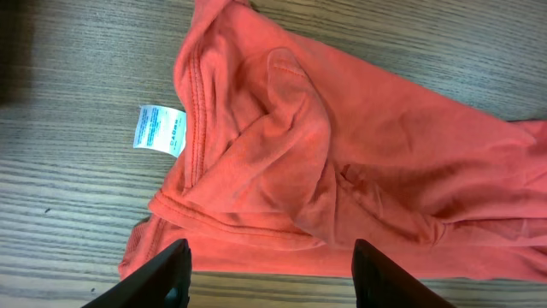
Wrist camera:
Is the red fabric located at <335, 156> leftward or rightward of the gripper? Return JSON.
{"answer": "right"}
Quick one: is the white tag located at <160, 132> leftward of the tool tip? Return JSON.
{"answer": true}
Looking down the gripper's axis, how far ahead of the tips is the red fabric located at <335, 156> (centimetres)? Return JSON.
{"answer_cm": 12.2}
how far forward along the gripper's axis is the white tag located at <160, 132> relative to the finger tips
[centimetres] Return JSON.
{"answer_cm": 11.4}
